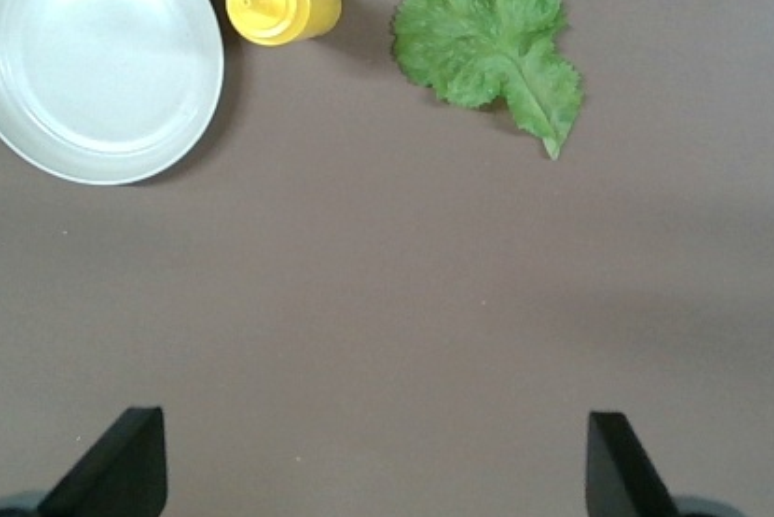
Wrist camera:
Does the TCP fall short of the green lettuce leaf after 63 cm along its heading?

No.

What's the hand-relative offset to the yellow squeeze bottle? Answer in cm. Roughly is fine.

7 cm left, then 12 cm up, then 24 cm forward.

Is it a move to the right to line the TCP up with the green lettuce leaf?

Yes.

